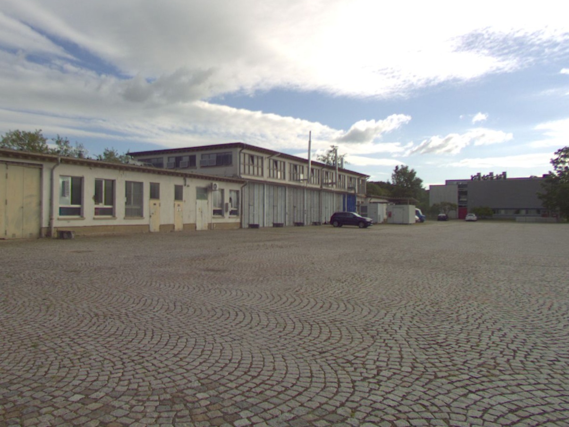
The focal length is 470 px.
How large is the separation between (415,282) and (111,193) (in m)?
22.3

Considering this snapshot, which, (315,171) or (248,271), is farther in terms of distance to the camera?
(315,171)

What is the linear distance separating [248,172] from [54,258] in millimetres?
29807

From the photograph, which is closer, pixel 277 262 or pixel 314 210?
pixel 277 262

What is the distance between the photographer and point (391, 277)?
401 inches

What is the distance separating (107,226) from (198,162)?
56.6 ft

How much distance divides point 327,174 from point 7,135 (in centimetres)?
5305

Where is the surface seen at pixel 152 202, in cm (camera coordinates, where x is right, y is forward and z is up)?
(-869, 3015, 69)

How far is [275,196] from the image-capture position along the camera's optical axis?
48063 millimetres

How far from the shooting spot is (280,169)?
49.3 metres

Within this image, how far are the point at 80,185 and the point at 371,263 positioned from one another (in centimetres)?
1779

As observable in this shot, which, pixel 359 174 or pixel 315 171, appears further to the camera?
pixel 359 174

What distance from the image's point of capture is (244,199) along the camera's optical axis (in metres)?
42.4

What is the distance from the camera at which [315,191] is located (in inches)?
2287

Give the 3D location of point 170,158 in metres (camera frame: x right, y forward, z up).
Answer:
(-10.92, 44.14, 5.15)

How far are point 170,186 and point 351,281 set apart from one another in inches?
964

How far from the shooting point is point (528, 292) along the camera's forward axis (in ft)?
28.6

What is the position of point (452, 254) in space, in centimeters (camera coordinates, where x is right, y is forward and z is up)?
(591, 1810, -140)

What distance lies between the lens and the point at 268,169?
46.9 m

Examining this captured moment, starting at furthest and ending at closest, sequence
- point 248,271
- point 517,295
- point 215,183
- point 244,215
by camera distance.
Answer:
point 244,215 > point 215,183 > point 248,271 > point 517,295

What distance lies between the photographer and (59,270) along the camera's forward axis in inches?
413

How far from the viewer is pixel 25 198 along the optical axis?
71.3 ft

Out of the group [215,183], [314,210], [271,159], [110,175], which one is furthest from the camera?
[314,210]
